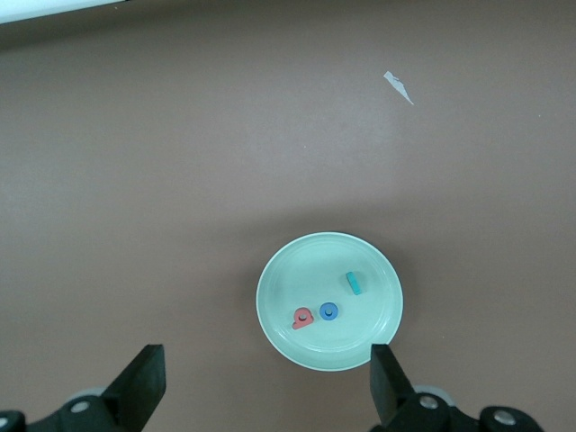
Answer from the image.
How far should the hand move laterally to line up with the green plate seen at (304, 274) (cm)? Roughly is fine. Reply in plain English.
3 cm to the right or so.
Along the gripper's forward direction, how far do the fingertips have left to the green plate (cm)? Roughly is fine. Reply in plain English.
About 32 cm.
